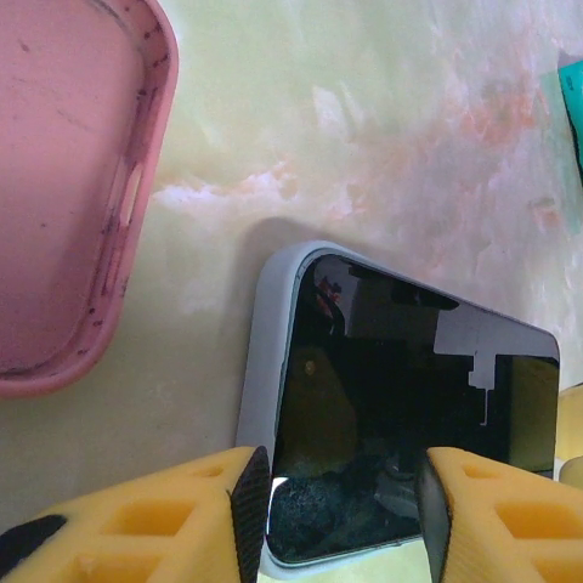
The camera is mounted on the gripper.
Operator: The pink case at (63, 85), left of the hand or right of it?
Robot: Should be left.
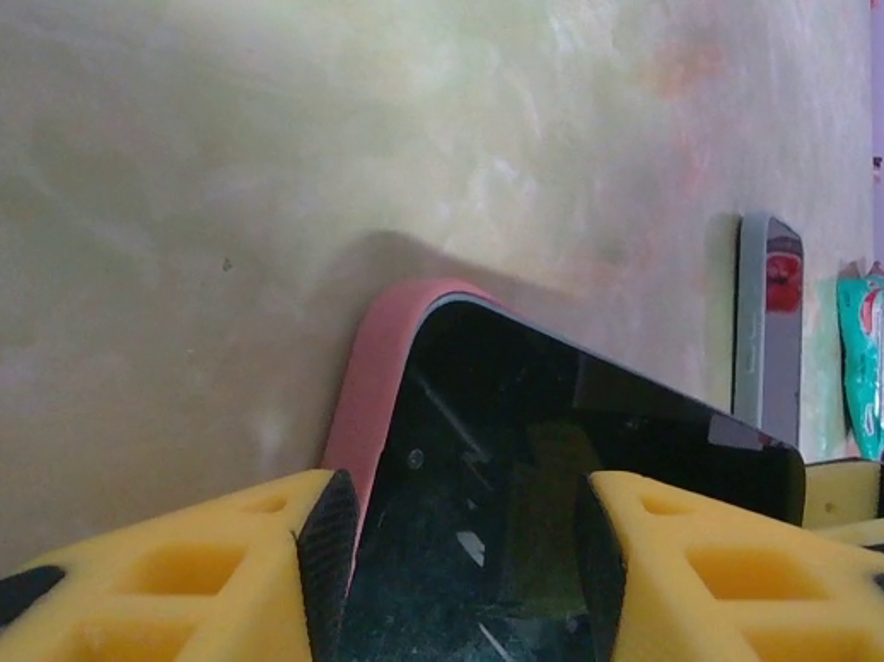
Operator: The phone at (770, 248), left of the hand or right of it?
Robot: Should be right.
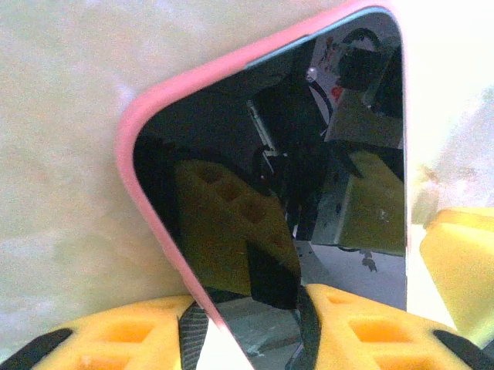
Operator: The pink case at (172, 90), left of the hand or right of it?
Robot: Should be left.
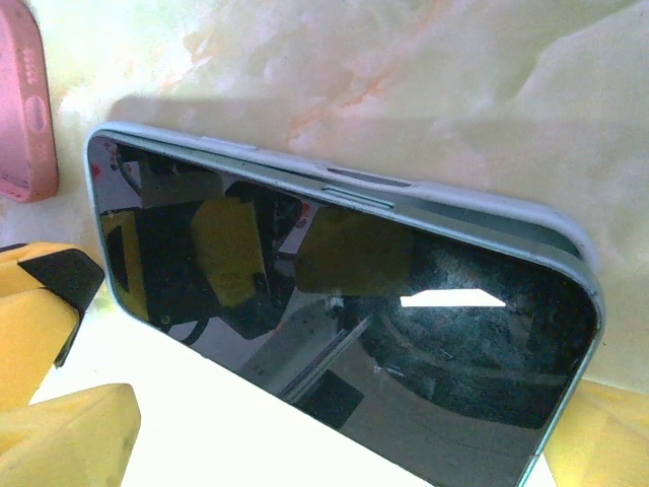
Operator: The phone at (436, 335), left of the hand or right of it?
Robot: Should be right.
